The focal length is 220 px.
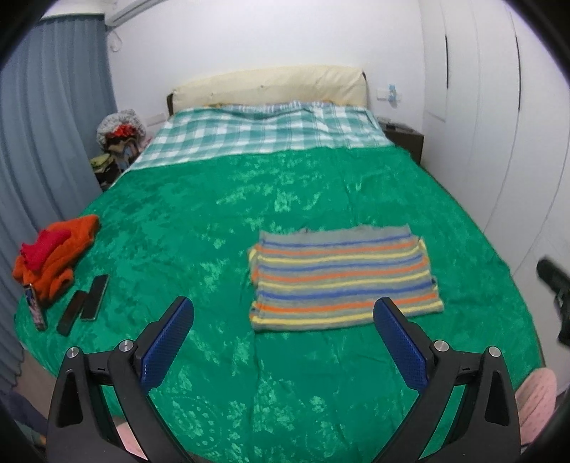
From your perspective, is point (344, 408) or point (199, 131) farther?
point (199, 131)

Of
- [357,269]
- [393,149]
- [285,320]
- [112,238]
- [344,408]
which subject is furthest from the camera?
[393,149]

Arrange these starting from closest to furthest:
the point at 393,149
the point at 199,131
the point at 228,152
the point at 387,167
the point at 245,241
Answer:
the point at 245,241 < the point at 387,167 < the point at 393,149 < the point at 228,152 < the point at 199,131

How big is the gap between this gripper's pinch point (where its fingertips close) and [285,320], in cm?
25.7

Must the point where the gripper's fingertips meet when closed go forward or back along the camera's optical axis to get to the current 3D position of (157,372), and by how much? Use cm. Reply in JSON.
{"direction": "back", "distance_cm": 6.8}

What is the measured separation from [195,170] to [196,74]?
124.1 centimetres

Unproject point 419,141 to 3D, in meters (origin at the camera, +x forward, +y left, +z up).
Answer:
(1.402, -1.127, 0.773)

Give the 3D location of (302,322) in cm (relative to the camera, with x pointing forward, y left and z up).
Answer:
(35.7, -3.6, -14.9)

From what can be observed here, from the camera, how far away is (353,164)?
0.879m

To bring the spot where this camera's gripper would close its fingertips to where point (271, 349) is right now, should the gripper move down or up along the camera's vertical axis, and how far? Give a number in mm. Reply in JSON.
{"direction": "down", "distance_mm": 151}

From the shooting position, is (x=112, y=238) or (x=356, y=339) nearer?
(x=356, y=339)

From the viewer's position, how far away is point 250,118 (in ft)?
4.616

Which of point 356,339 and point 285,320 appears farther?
point 285,320

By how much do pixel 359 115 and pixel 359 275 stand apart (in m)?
1.406

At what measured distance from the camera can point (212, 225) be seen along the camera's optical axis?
1.987ft

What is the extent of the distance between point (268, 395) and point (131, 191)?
3.650ft

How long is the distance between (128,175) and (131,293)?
108.3cm

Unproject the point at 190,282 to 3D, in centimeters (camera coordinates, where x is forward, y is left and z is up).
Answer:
(44.9, 20.4, -10.3)

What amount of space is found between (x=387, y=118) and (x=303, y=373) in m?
2.080

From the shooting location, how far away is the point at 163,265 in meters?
0.494

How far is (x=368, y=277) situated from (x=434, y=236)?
0.791 ft

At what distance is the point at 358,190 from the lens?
0.678 metres

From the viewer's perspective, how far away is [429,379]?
0.050 meters

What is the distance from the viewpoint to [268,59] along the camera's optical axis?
136.3 centimetres

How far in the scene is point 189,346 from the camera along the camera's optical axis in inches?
12.99

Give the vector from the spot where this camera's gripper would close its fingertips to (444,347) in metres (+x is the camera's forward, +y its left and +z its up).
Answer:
(-0.072, -0.063, -0.008)

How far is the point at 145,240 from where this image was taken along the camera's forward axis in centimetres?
58.2
